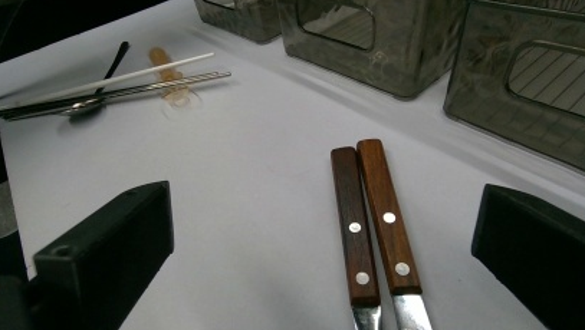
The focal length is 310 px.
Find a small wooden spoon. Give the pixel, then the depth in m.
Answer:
(171, 78), 0.314 m

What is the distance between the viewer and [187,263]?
0.550ft

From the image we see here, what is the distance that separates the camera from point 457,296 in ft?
0.440

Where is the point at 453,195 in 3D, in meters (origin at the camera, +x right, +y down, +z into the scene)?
(0.087, 0.017, 0.170)

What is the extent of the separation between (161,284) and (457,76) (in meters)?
0.208

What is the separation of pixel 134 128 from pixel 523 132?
285 millimetres

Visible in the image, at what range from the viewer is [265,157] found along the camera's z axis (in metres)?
0.216

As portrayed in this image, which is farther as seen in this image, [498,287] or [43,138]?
[43,138]

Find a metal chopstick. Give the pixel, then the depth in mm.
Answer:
[151,88], 297 mm

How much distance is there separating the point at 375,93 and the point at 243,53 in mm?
161

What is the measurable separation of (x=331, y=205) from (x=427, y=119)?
9.7cm

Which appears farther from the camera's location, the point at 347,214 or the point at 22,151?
the point at 22,151

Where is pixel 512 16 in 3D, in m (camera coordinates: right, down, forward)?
(0.107, -0.073, 0.153)

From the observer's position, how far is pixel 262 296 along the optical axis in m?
0.148

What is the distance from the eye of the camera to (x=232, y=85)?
29.2 centimetres

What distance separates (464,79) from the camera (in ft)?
0.621

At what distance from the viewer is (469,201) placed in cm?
16.5

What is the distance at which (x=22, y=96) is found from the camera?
1.166 ft
